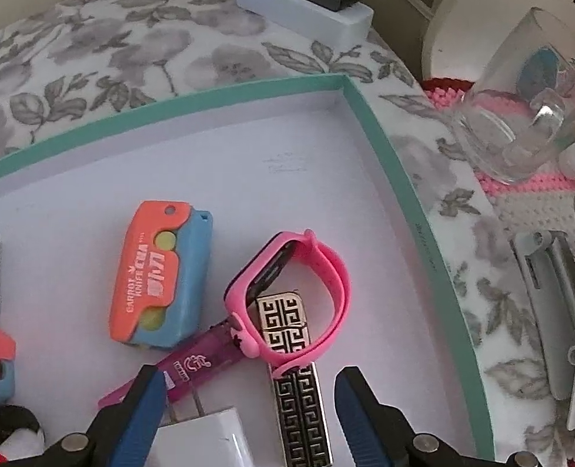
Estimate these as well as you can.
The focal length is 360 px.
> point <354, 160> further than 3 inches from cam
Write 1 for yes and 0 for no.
1
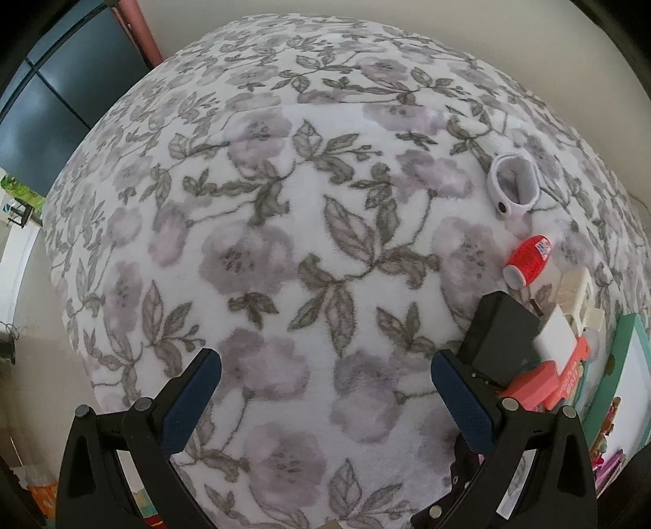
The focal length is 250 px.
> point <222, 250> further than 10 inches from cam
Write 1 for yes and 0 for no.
0
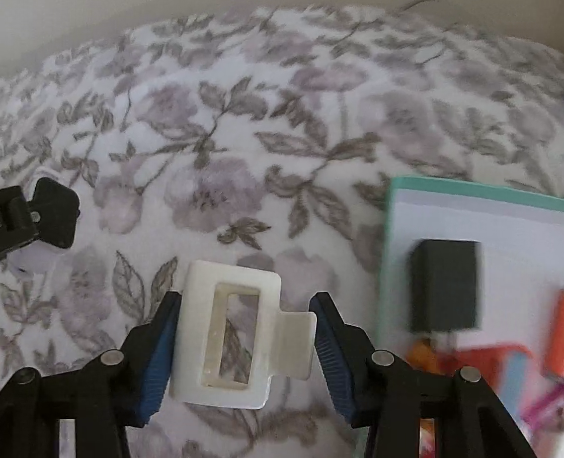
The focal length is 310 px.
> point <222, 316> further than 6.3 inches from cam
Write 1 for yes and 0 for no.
0
